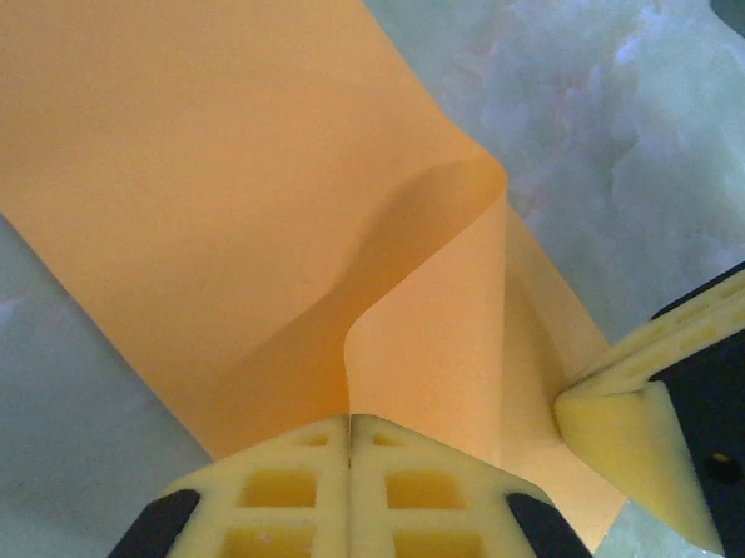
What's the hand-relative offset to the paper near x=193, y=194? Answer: Left 3.4 centimeters, up 3.3 centimeters and forward 3.0 centimeters
